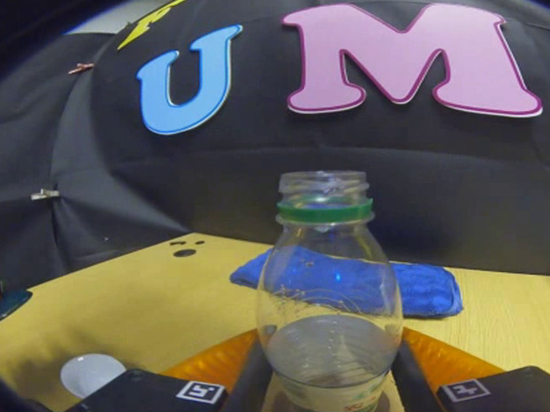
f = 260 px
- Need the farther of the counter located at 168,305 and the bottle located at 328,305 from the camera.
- The counter sits farther back.
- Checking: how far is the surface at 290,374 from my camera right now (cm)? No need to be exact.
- The depth is 9 cm.
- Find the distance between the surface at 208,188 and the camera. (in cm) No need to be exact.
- 59 cm.
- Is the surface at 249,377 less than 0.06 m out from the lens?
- no
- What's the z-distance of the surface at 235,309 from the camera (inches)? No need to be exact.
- About 12 in from the camera.
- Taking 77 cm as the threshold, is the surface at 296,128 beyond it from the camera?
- no
